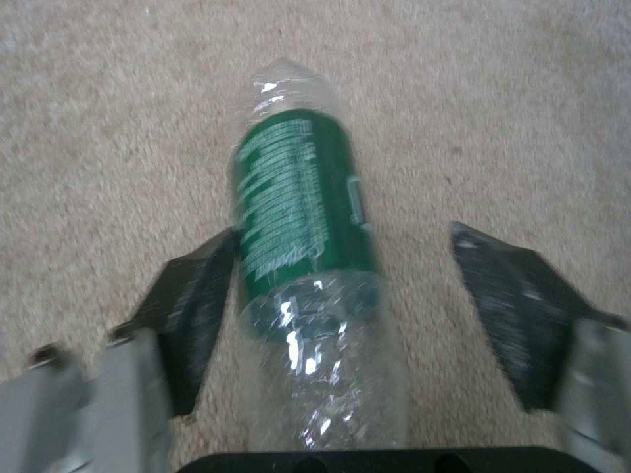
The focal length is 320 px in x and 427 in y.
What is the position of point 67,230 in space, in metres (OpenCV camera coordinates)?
(-0.133, -0.003, 0.168)

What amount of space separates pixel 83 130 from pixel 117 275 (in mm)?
79

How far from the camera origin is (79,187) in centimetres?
17.7

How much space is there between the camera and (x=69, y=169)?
0.180 metres

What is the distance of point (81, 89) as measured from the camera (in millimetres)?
200

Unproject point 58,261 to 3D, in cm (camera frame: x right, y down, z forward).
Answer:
(-13.3, 0.9, 16.2)

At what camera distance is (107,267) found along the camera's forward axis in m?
0.162

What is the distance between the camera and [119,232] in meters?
0.169

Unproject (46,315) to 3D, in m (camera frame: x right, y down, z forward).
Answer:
(-0.131, 0.028, 0.153)

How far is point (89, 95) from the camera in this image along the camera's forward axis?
0.199 m

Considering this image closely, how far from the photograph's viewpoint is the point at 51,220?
16.9 centimetres

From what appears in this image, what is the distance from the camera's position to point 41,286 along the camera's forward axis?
15.7 centimetres

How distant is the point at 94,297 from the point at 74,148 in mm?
74

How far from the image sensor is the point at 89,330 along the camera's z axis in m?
0.151
